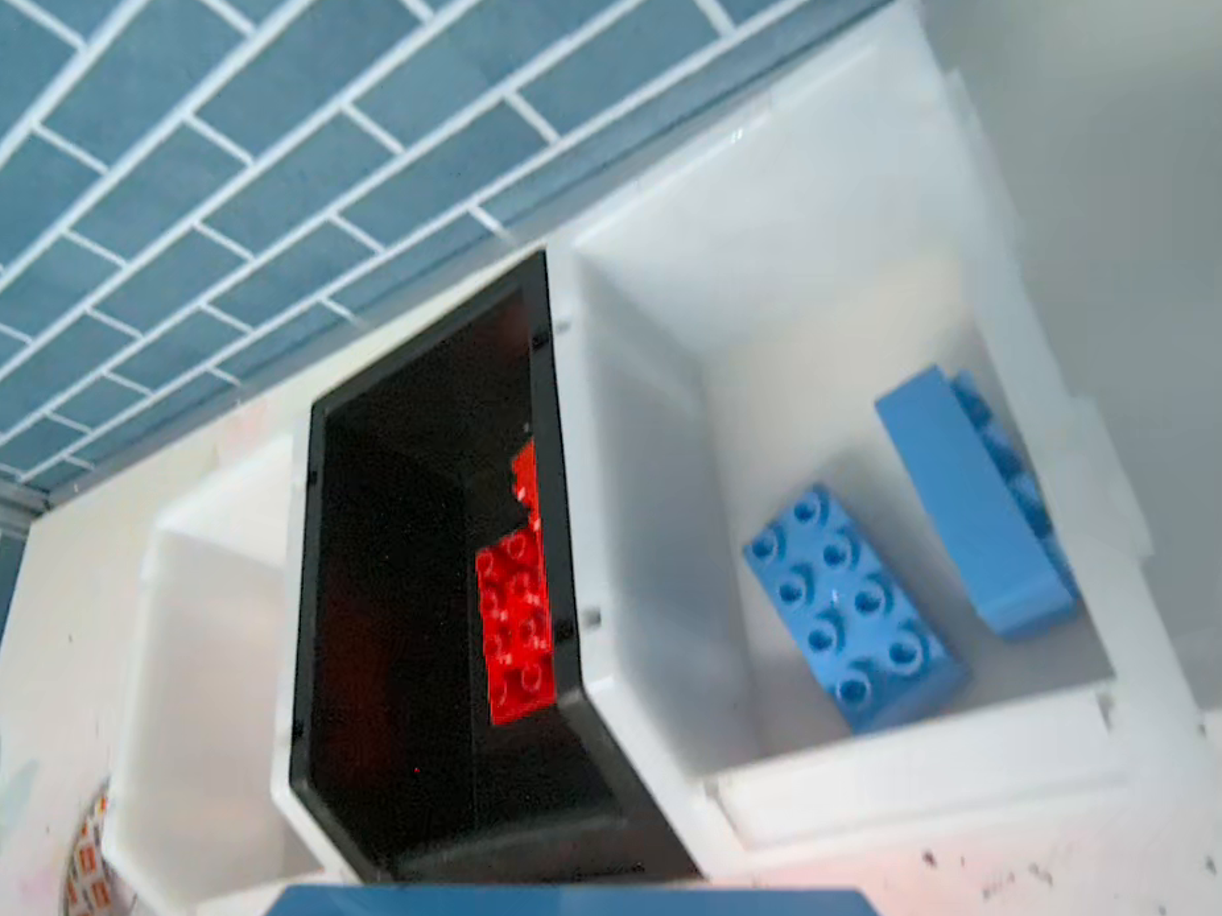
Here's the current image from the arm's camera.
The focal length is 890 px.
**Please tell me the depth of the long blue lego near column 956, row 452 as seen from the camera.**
Estimated at 22.8 cm.

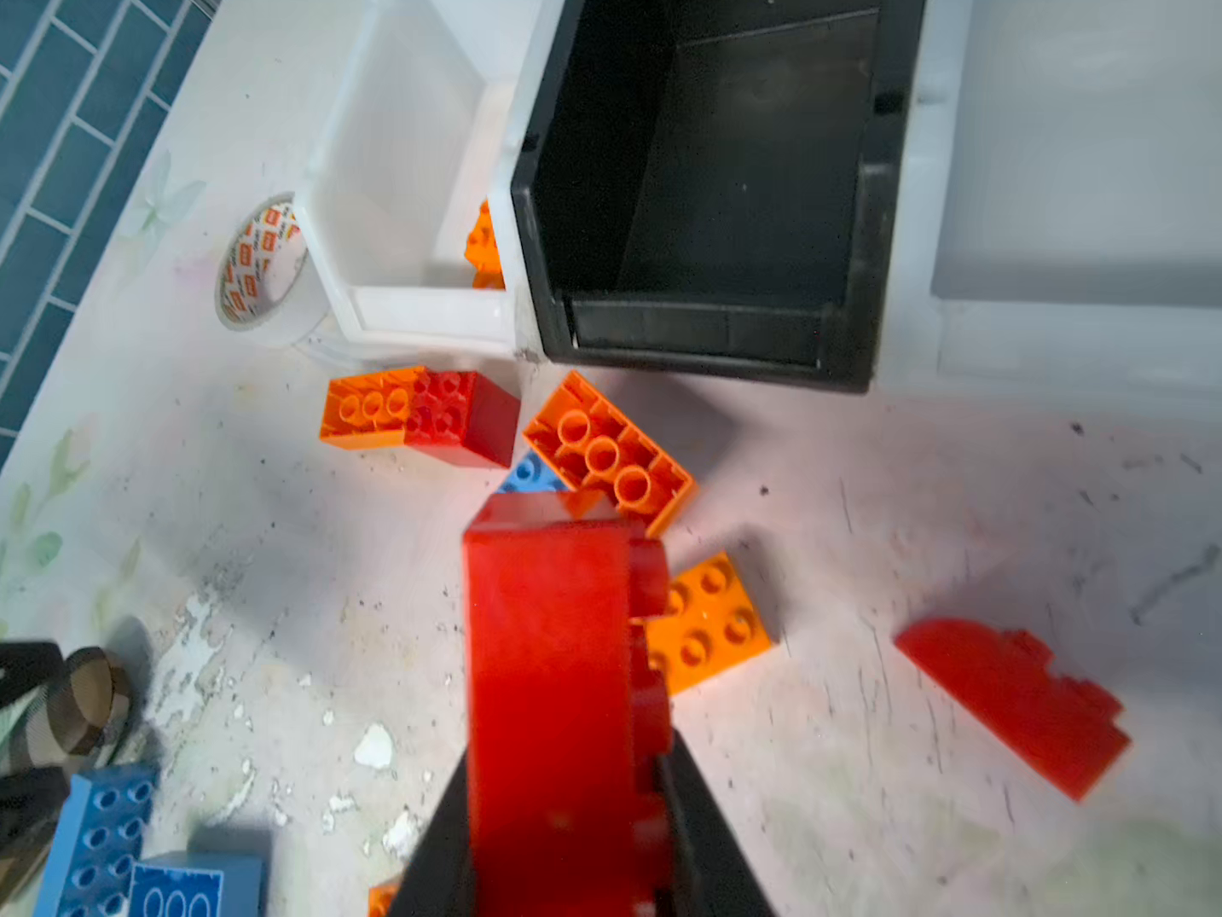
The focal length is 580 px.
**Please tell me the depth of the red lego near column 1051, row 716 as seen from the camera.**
Estimated at 14.1 cm.

